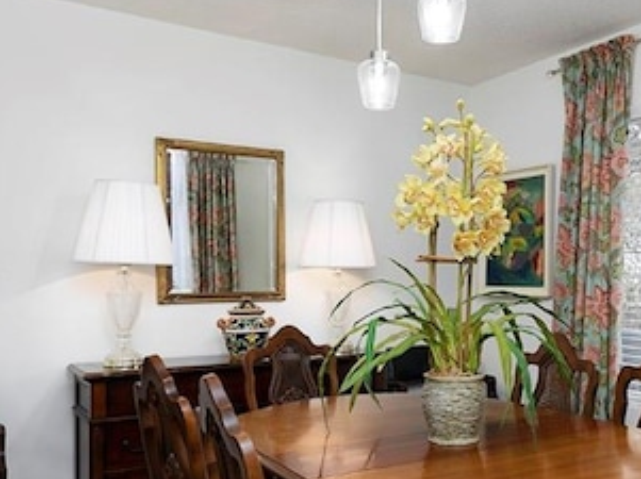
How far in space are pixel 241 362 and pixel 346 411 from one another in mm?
861

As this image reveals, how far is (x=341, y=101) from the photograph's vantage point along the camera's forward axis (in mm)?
4253

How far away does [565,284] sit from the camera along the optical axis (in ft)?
12.1

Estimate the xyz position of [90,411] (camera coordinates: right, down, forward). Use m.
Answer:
(-0.96, 0.74, 3.17)

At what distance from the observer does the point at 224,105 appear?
3928 mm

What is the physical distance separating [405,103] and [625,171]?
1524 mm

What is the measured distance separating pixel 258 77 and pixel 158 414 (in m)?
2.51

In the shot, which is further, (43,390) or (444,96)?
(444,96)

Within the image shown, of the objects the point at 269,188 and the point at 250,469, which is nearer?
the point at 250,469

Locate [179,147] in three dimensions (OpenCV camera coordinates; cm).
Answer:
(-68, -45, 379)

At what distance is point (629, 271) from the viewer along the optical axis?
347 cm

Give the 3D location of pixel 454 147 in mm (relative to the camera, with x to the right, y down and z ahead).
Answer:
(364, -243, 1906)

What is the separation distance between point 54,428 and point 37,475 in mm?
218

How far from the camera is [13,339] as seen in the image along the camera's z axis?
3.42 metres

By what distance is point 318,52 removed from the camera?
13.6ft

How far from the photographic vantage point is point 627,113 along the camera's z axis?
343 centimetres

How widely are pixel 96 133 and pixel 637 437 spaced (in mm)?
2787

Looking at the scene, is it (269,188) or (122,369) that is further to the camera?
(269,188)

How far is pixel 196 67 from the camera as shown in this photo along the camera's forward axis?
12.7 feet

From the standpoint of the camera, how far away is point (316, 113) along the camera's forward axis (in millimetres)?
4178

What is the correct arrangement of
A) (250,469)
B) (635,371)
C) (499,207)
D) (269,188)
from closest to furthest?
1. (250,469)
2. (499,207)
3. (635,371)
4. (269,188)

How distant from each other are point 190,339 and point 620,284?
86.5 inches

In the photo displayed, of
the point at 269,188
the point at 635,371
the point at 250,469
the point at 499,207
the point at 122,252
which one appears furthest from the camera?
the point at 269,188
